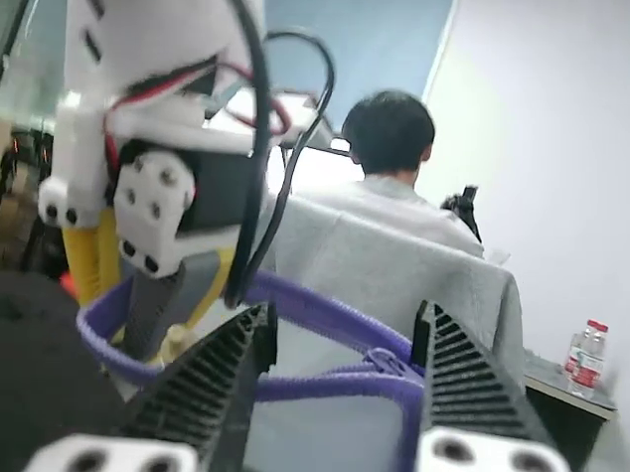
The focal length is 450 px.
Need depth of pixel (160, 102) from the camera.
Its depth is about 4.5 inches.
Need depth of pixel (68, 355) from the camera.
Its depth is about 17.5 inches.
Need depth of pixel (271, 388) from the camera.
Its depth is about 5.3 inches.
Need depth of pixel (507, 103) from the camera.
Its depth is about 77.3 inches.
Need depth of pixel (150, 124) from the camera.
Its depth is about 4.4 inches.
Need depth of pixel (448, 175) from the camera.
Its depth is about 80.0 inches.
